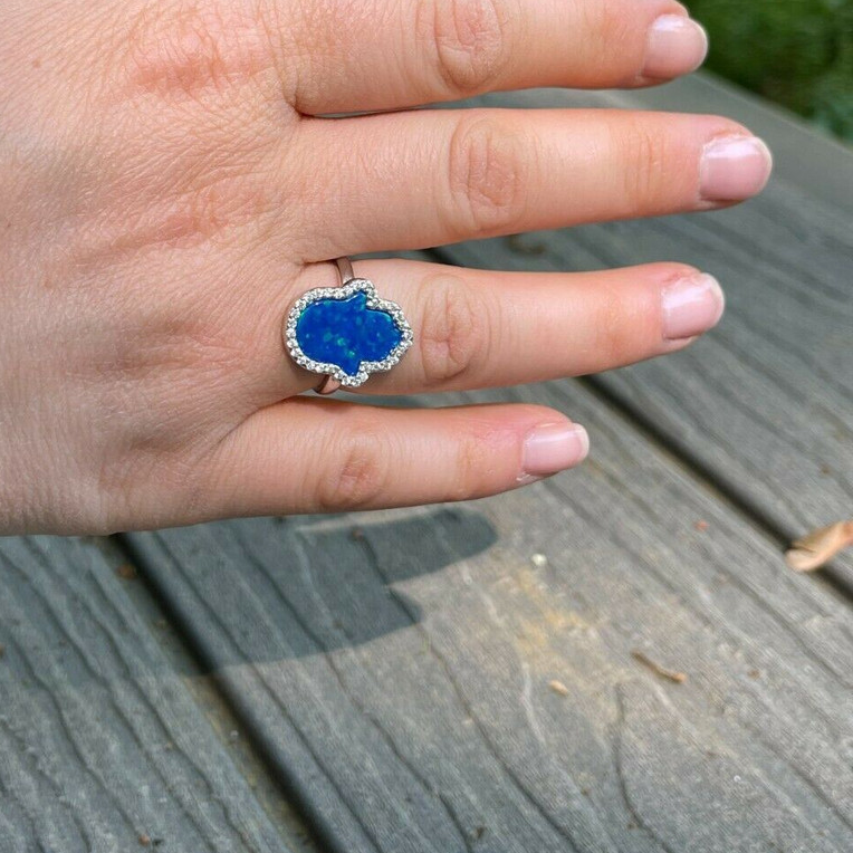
The blue opal stone has a width of 1.2 cm.
The physical width of the crystal halo setting comes out to 1.6 cm.
